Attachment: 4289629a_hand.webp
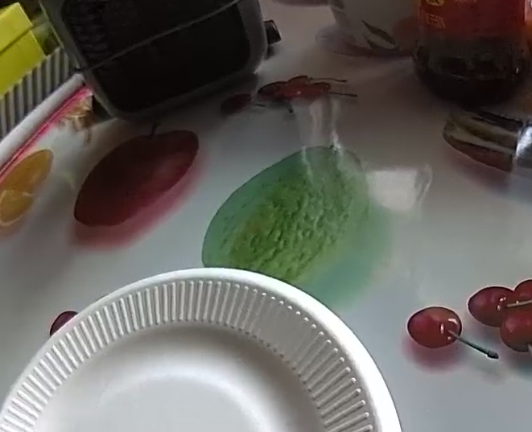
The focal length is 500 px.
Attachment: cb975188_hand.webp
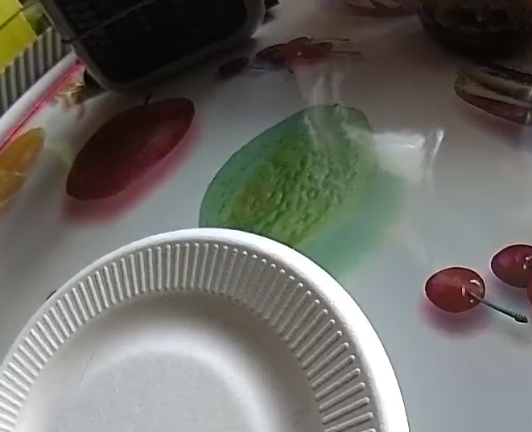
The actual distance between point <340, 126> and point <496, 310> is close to 4 inches.
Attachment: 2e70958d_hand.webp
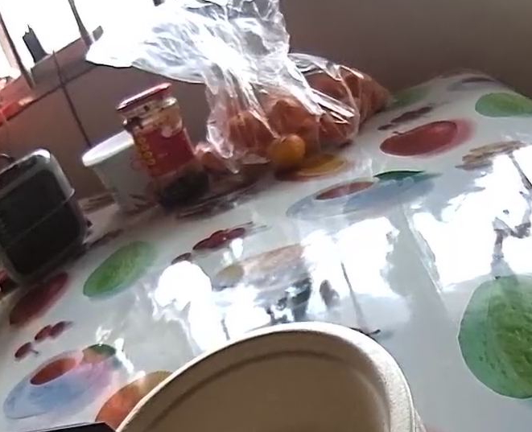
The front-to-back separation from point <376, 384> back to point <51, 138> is 28 inches.
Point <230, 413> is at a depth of 7 inches.
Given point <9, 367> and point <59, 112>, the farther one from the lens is point <59, 112>.
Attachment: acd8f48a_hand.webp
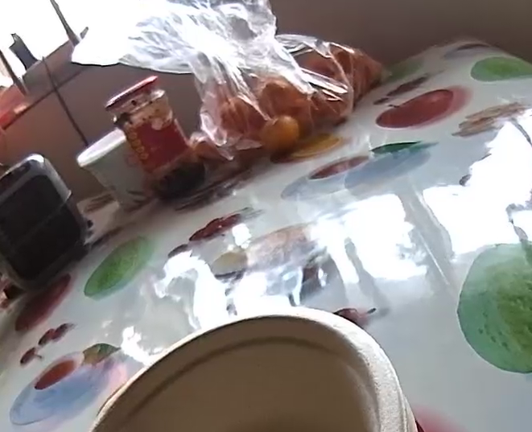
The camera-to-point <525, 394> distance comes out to 6 inches.
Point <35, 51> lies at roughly 32 inches from the camera.
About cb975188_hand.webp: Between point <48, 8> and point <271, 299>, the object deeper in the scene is point <48, 8>.
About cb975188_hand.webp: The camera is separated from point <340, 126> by 9 inches.
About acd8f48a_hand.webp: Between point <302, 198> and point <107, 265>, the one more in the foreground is point <302, 198>.
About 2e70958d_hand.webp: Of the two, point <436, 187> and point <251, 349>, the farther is point <436, 187>.
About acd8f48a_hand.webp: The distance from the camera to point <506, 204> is 11 inches.
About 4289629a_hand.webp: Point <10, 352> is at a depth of 9 inches.
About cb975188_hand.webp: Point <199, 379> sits 6 inches from the camera.
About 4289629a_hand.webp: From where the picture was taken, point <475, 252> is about 7 inches away.
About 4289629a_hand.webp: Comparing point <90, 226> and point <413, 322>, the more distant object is point <90, 226>.
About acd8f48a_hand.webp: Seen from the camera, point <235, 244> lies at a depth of 15 inches.
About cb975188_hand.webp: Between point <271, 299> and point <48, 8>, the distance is 9 inches.
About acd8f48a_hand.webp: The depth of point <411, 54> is 27 inches.
